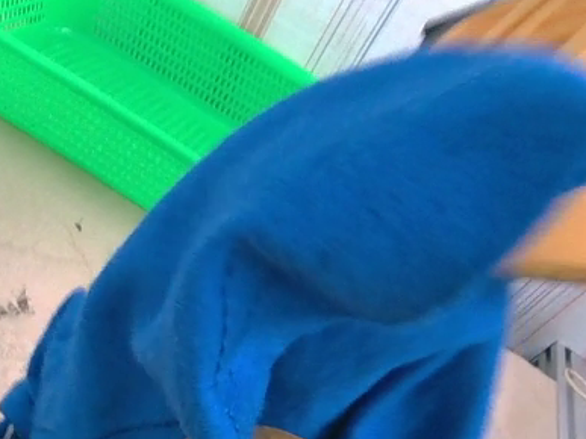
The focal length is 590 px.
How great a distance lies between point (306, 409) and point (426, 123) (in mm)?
48

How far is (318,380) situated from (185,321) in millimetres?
27

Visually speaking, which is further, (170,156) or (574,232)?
(170,156)

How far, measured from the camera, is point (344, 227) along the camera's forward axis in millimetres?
71

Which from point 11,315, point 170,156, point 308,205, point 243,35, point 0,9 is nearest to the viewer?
point 308,205

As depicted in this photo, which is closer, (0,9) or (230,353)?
(230,353)

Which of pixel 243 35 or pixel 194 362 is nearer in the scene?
pixel 194 362

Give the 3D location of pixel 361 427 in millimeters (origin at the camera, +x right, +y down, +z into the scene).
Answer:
(11, 34, 96)

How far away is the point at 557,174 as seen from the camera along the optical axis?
69mm

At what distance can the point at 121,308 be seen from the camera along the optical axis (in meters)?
0.103

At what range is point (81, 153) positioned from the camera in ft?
1.604

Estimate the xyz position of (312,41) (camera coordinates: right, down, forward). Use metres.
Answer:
(0.019, -0.188, 0.637)

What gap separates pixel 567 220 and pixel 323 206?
3.3cm

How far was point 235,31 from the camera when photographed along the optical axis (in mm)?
636

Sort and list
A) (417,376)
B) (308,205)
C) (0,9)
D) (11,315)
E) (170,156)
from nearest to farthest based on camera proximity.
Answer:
(308,205)
(417,376)
(11,315)
(170,156)
(0,9)

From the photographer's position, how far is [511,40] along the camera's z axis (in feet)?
0.331

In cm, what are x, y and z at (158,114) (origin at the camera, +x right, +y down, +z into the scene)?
(-14.5, -11.3, 62.6)

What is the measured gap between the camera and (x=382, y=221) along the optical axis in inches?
2.79

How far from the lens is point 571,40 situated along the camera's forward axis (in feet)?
0.284

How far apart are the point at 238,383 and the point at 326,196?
0.028 metres

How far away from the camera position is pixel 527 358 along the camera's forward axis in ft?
2.328

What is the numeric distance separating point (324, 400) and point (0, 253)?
377 mm

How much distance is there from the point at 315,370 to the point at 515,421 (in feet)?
1.730
